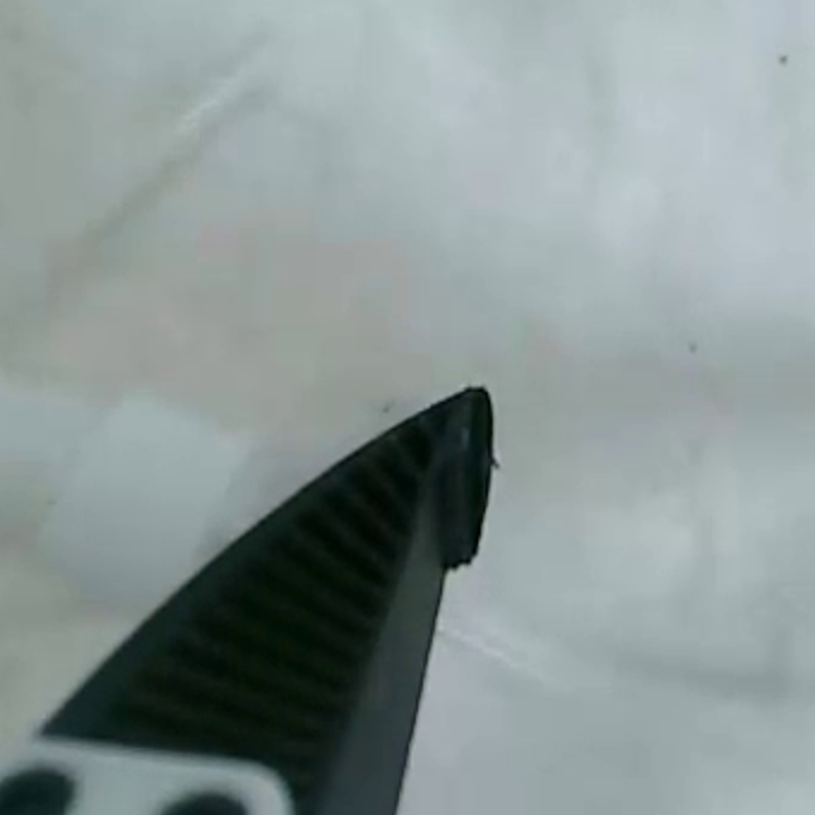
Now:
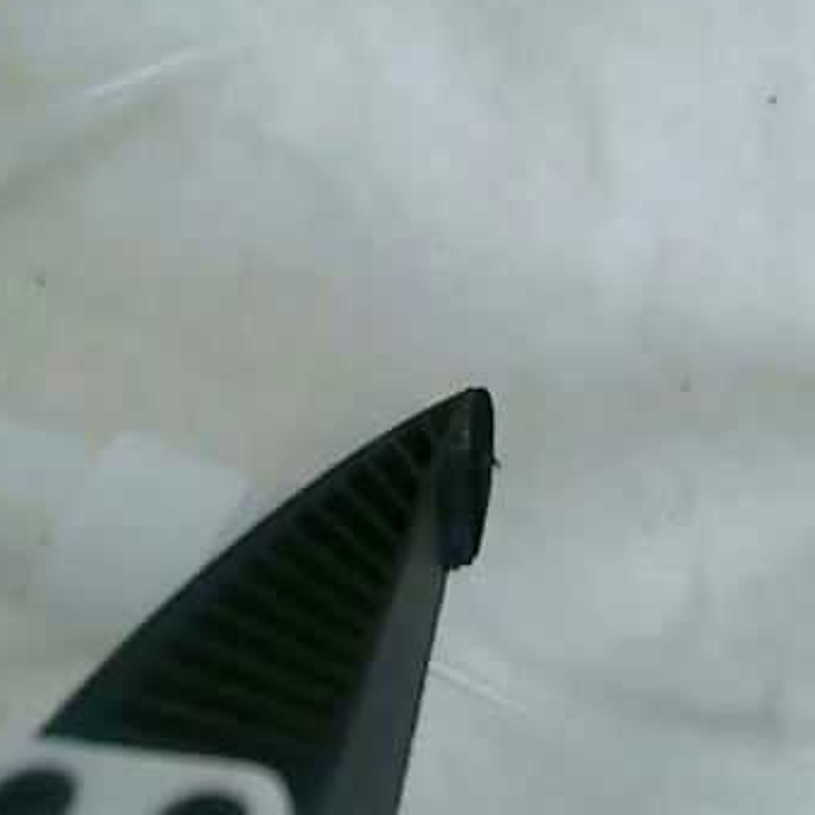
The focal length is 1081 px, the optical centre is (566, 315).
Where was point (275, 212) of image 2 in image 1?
[280, 176]
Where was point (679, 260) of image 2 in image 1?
[688, 224]
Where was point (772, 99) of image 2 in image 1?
[783, 59]
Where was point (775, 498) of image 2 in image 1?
[783, 462]
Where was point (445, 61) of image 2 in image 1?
[452, 21]
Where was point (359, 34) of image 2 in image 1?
out of view
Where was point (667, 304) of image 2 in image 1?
[676, 268]
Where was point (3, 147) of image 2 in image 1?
[3, 111]
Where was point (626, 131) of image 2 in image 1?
[635, 92]
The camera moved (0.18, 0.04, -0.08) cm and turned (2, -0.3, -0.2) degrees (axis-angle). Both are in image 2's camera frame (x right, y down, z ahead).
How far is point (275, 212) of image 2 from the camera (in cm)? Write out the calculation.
In image 1: (280, 176)
Lens distortion: small
Corrected for the turn = (280, 176) rotated by (-2, 0.3, 0.2) degrees = (288, 213)
Shift in x = 288 - 275 = 13 px
Pixels from centre = 288 - 566 = -278 px
Depth = (focal length · move right - pixels from centre · move ahead) / shift = (1081 · 0.18 - (-278) · (-0.08)) / 13 = (194.58 - 22.24) / 13 = 172.34 / 13 = 13.3 cm
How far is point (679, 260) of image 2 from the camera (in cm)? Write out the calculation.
In image 1: (688, 224)
Lens distortion: small
Corrected for the turn = (688, 224) rotated by (-2, 0.3, 0.2) degrees = (694, 262)
Shift in x = 694 - 679 = 15 px
Pixels from centre = 694 - 566 = 128 px
Depth = (focal length · move right - pixels from centre · move ahead) / shift = (1081 · 0.18 - 128 · (-0.08)) / 15 = (194.58 - (-10.24)) / 15 = 204.82 / 15 = 13.7 cm
